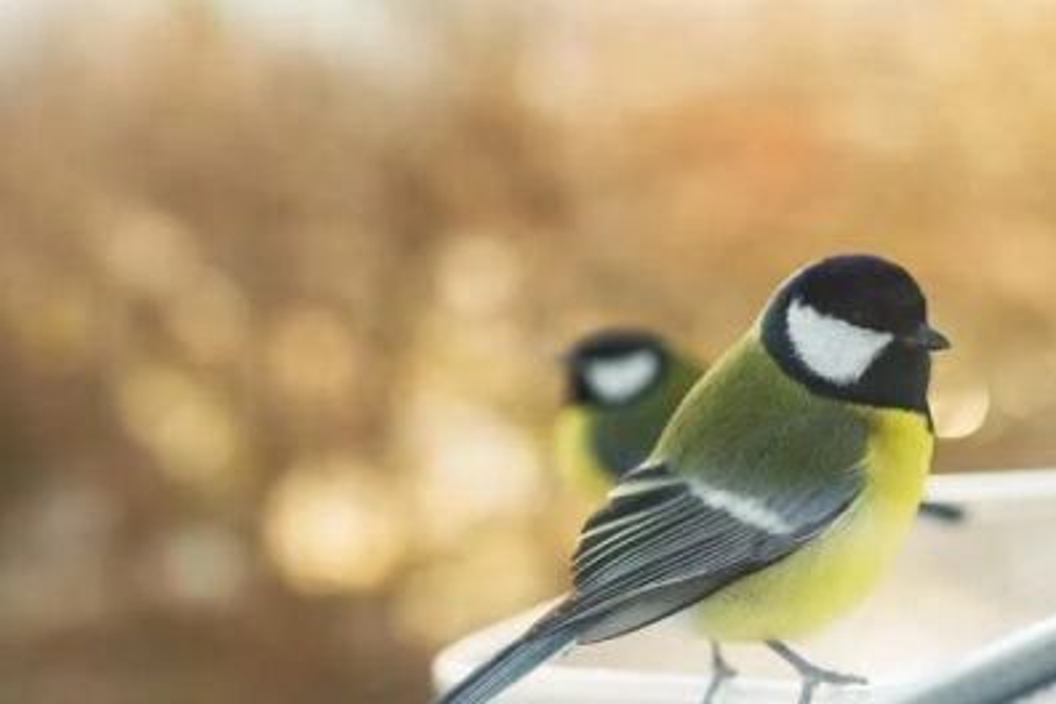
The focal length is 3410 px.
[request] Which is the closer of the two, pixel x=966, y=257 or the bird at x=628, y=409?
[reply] bird at x=628, y=409
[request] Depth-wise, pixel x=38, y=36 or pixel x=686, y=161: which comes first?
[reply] pixel x=38, y=36
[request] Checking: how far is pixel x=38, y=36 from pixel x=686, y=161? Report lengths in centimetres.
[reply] 24.0
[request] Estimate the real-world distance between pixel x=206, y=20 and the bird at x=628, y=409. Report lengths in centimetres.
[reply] 19.8
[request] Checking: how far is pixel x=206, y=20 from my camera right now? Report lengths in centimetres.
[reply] 106.1
